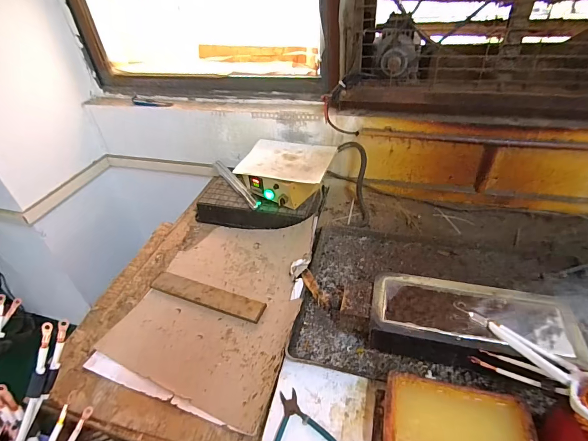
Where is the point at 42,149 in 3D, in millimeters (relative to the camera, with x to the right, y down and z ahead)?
(-871, -245, 1159)

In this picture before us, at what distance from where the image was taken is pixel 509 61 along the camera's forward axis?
81.3 centimetres

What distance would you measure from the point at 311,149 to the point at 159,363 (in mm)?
693

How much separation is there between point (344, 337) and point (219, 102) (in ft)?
2.90

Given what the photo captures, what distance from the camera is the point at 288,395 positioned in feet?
1.95

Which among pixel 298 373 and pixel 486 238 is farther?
pixel 486 238

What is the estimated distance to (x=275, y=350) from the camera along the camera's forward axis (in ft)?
2.22

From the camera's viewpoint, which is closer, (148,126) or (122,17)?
(122,17)

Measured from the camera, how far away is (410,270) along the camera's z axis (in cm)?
80.9

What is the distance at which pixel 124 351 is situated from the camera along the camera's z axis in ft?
2.34

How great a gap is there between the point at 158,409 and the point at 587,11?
4.938ft

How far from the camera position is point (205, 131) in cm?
116.5

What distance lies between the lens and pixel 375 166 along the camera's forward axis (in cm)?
105.0

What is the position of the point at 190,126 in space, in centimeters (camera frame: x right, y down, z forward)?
(-36.4, -33.1, 118.1)

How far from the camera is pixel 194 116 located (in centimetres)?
114.6

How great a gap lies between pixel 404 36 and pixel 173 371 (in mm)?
1001

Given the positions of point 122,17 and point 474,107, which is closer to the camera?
point 474,107

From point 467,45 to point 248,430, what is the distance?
3.212 ft

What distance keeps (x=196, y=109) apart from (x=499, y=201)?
39.05 inches

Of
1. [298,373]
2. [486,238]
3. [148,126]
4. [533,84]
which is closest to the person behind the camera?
[298,373]

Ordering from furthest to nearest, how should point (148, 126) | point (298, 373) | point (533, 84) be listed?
point (148, 126) > point (533, 84) > point (298, 373)

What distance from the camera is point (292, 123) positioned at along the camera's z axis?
105.7 cm

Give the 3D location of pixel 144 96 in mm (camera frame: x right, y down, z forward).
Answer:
(-543, -453, 1220)
